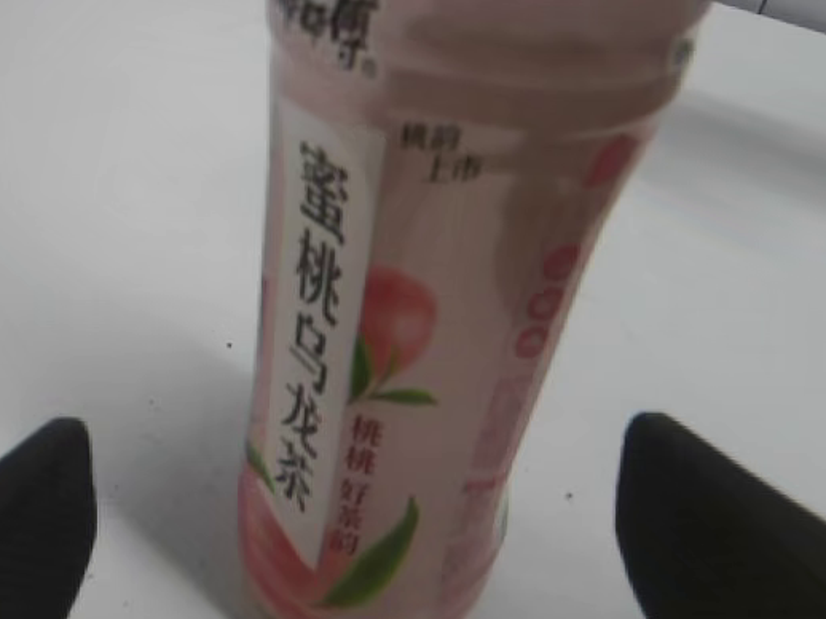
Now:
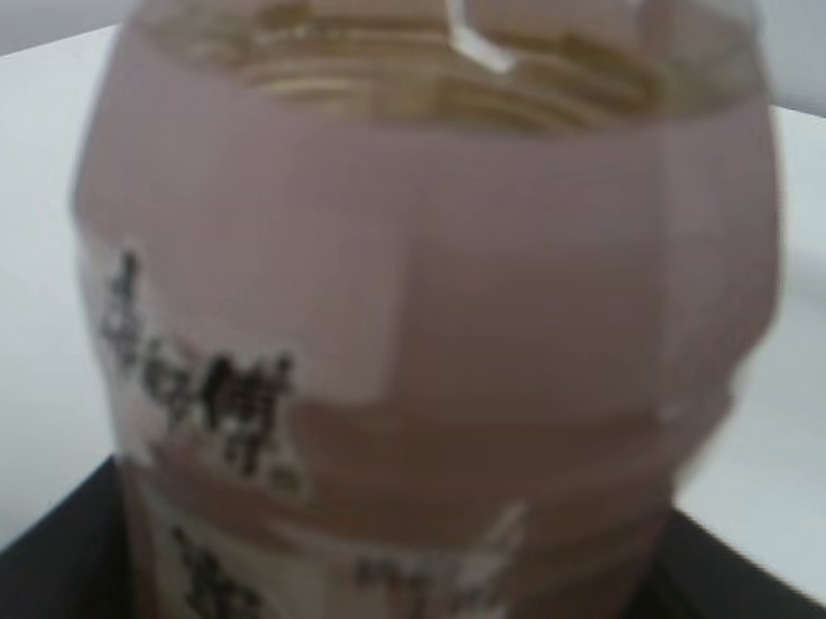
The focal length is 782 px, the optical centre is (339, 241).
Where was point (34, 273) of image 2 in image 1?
[145, 134]
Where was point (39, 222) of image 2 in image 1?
[148, 95]
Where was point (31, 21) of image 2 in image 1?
out of view
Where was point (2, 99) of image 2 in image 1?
out of view
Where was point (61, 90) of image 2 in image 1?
out of view
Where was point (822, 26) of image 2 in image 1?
out of view
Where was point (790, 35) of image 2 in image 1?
out of view
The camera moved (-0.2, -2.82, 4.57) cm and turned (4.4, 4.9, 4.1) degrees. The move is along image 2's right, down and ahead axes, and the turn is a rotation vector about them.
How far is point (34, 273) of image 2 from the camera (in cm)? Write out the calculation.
In image 1: (145, 134)
Lens distortion: small
Without the rotation = (145, 134) rotated by (-4.4, -4.9, -4.1) degrees = (69, 209)
Parallax in y = 209 − 273 = -64 px
Pixels from centre = 209 − 241 = -32 px
Depth = (focal length × move down − pixels from centre × move ahead) / parallax = (782 × (-2.82) − (-32) × 4.57) / (-64) = (-2205.24 − (-146.24)) / (-64) = -2059 / (-64) = 32.2 cm
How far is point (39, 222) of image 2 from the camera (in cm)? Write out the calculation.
In image 1: (148, 95)
Lens distortion: small
Without the rotation = (148, 95) rotated by (-4.4, -4.9, -4.1) degrees = (70, 170)
Parallax in y = 170 − 222 = -52 px
Pixels from centre = 170 − 241 = -71 px
Depth = (focal length × move down − pixels from centre × move ahead) / parallax = (782 × (-2.82) − (-71) × 4.57) / (-52) = (-2205.24 − (-324.47)) / (-52) = -1880.77 / (-52) = 36.2 cm
